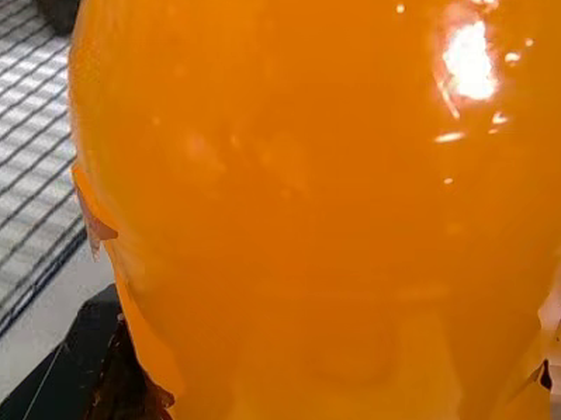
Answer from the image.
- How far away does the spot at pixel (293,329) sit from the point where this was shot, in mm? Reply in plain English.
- The camera sees the spot at pixel (293,329) at a depth of 56 mm.
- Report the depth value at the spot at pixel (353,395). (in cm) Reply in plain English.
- The spot at pixel (353,395) has a depth from the camera of 5.9 cm.
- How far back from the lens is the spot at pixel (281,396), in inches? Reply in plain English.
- The distance between the lens and the spot at pixel (281,396) is 2.4 in.
